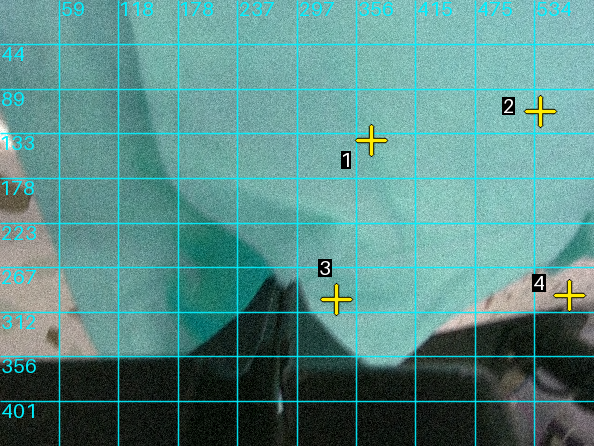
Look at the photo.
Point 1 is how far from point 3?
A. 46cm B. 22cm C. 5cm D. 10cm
D
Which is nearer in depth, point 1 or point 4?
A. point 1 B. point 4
A
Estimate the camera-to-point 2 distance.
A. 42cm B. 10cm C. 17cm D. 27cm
D
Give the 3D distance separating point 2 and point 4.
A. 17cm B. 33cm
B
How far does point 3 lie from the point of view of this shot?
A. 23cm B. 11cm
A
